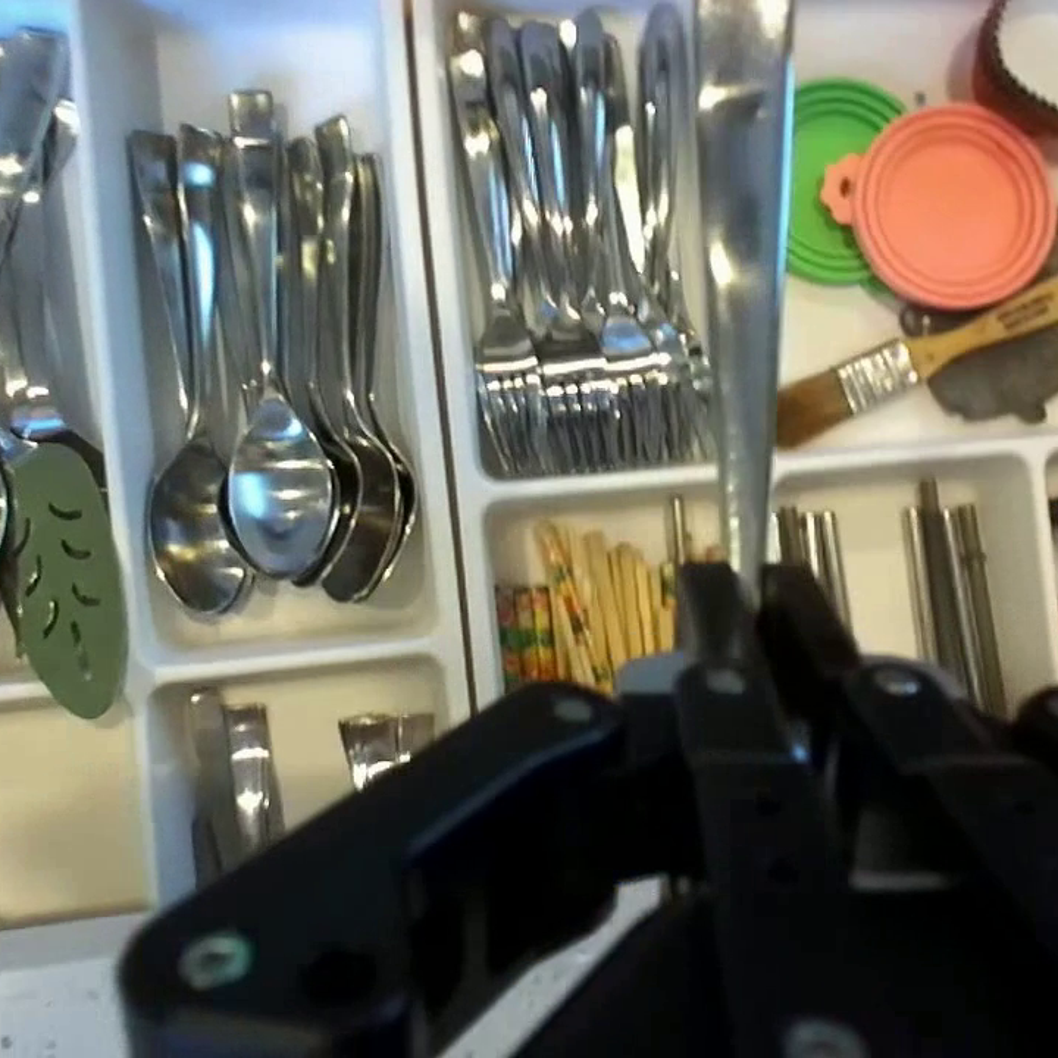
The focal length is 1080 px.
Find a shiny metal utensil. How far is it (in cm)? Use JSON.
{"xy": [206, 575], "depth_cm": 41.8}
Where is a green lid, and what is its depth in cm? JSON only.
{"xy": [845, 108], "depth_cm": 47.9}
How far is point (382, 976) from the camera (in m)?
0.086
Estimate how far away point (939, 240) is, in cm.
47.2
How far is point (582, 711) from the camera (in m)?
0.120
